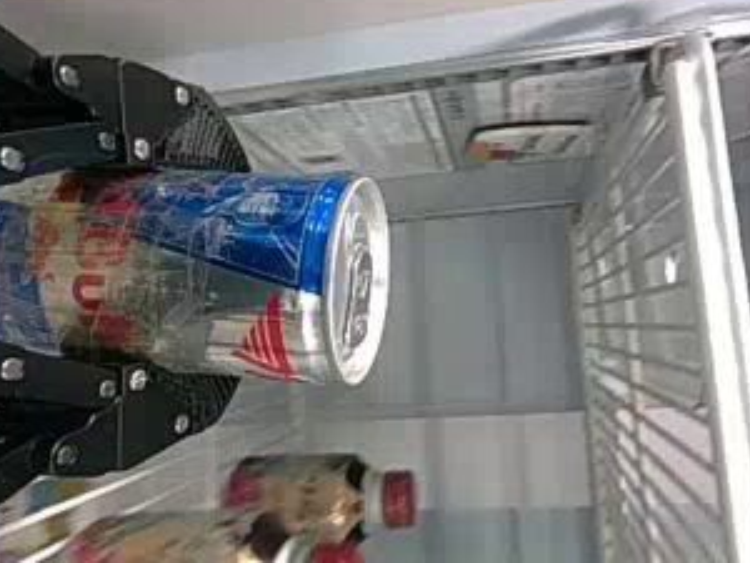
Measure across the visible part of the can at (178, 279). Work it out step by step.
Actual span: about 5.1 cm
Edges: (176, 368), (181, 171)
Span in pixels = sqrt((181 - 176)^2 + (368 - 171)^2) = 197 px
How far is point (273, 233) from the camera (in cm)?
12.5
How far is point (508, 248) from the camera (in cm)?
52.6
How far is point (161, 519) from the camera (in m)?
0.249
